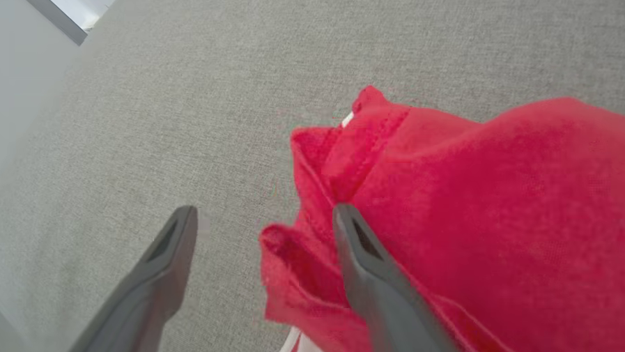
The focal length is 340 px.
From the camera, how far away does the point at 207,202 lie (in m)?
0.204

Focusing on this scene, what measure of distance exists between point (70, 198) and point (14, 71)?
80.8 cm

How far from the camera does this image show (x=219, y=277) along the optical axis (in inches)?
6.98

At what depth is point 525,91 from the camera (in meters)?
0.156

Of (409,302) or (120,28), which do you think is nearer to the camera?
(409,302)

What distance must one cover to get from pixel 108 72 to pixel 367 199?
367 mm

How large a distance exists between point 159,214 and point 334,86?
0.457 feet

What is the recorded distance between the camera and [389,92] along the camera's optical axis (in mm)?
185

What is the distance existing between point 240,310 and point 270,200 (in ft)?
0.195

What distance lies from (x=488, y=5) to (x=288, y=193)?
0.141 meters

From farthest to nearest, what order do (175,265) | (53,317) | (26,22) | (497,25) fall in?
(26,22)
(53,317)
(497,25)
(175,265)

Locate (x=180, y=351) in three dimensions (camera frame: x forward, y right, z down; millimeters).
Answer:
(171, -71, 95)

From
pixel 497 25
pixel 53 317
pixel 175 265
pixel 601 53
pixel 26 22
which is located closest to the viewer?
pixel 175 265

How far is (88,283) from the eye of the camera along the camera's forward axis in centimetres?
22.7

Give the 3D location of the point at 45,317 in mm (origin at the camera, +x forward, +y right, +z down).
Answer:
(233, -207, 109)

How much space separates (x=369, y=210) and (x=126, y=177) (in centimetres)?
20.9

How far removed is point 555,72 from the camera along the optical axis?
0.155m

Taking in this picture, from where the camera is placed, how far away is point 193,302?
179 mm

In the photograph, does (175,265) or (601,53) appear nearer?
(175,265)

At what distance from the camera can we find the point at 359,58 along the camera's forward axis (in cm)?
20.7

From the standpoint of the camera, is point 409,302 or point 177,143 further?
point 177,143

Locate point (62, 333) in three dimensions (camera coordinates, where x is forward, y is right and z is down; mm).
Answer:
(217, -180, 113)
